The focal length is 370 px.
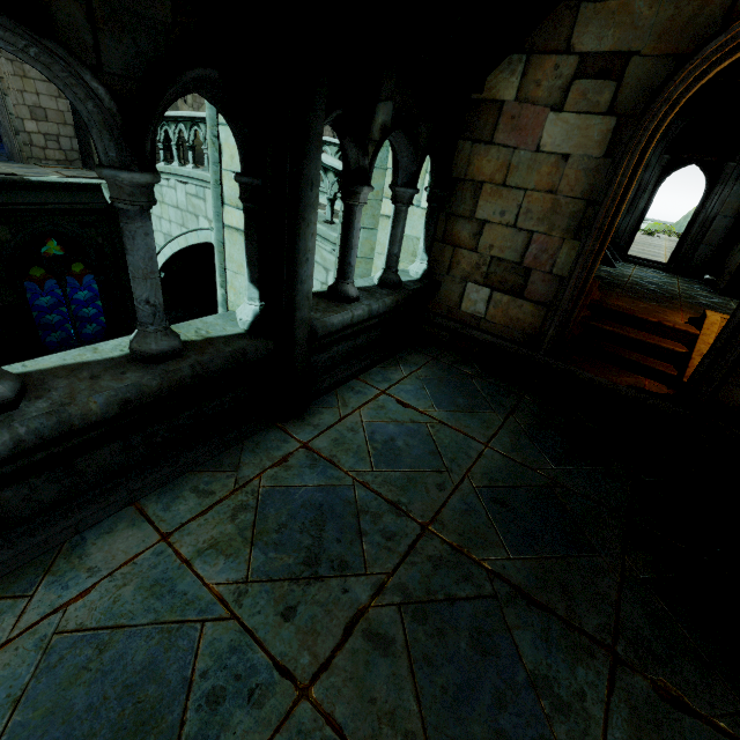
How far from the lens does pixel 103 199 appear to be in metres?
10.8

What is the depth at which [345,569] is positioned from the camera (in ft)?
8.46

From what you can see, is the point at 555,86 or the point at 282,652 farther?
the point at 555,86

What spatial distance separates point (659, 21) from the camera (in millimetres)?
3680

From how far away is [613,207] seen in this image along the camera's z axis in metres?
4.29

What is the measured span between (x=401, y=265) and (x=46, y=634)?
19.1 feet

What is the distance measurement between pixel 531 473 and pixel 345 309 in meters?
2.61

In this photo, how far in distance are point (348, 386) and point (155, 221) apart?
32.5ft

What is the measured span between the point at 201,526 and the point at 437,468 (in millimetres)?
2080

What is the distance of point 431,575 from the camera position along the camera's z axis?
263cm

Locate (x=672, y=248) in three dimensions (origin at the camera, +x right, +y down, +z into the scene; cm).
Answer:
(1353, -546, 1656)

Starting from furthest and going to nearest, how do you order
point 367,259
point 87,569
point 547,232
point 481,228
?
point 367,259
point 481,228
point 547,232
point 87,569

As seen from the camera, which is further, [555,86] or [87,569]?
[555,86]

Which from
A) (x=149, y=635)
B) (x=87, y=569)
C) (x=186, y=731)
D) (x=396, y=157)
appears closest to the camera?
(x=186, y=731)

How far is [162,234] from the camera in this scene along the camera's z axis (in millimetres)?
10953

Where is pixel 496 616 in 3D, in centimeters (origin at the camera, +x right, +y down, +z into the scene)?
(84, 163, 245)

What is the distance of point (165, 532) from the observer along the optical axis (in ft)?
8.61

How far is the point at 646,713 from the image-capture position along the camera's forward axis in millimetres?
2105

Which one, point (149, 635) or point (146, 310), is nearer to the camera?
point (149, 635)

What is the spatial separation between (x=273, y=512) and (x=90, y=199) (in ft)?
39.6

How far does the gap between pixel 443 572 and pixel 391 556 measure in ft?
1.27

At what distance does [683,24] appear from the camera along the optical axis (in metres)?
3.60

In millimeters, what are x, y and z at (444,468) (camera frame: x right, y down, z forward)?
(722, 957, 3582)
